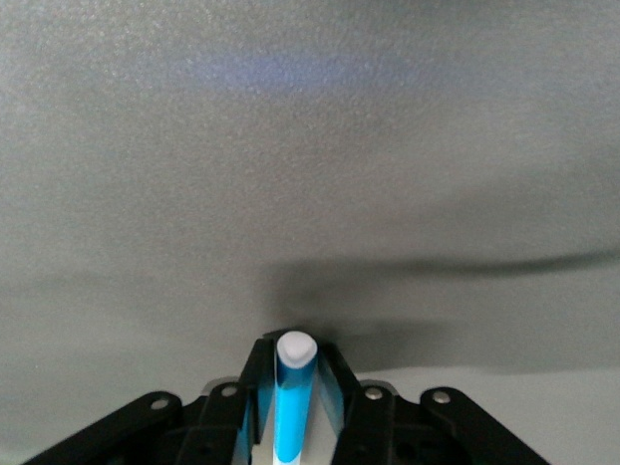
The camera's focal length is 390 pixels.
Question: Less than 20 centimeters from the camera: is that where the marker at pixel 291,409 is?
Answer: Yep

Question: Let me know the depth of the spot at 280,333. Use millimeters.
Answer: 148 millimeters

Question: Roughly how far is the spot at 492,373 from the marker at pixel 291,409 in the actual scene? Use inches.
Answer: 3.1 inches

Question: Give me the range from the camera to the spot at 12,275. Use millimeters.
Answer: 157 millimeters

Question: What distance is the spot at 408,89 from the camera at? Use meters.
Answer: 0.084 meters

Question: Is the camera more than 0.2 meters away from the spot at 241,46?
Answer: Nope

